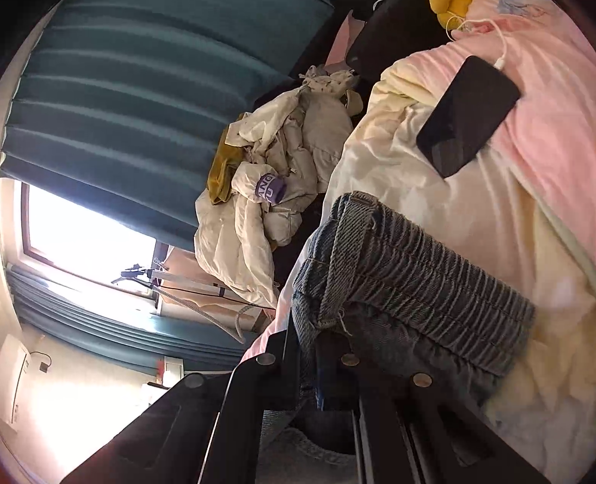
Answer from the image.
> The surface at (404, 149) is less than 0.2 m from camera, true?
No
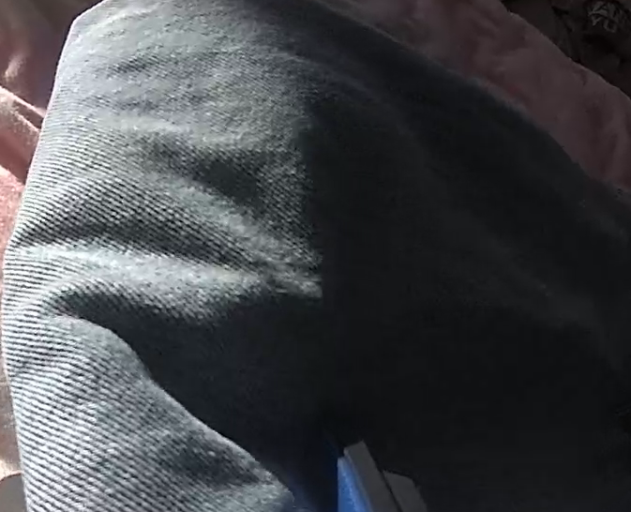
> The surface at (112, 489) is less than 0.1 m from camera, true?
Yes
